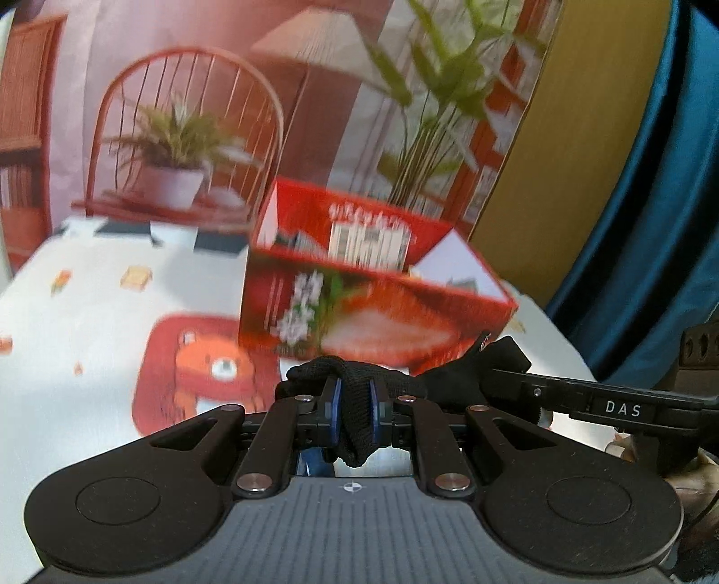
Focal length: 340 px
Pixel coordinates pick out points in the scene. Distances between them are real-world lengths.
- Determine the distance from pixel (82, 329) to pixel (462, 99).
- 77.2 cm
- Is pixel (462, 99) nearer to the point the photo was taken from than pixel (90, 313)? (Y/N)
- N
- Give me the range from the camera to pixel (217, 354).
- 33.3 cm
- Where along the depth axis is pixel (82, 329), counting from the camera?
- 28.1 cm
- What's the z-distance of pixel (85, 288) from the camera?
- 32.8 cm
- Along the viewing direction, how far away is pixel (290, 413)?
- 9.0 cm
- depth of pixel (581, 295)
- 70.4 cm
